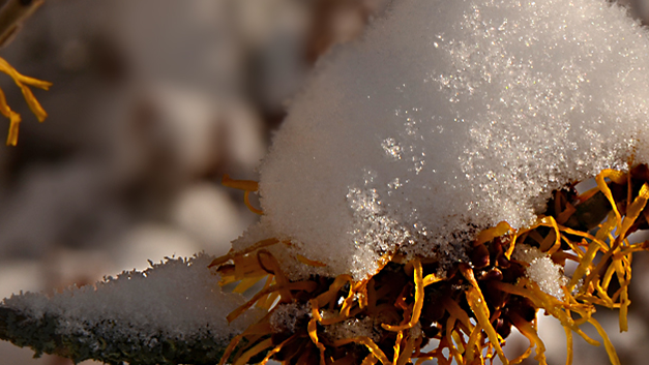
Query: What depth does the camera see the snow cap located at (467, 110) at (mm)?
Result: ~106 millimetres
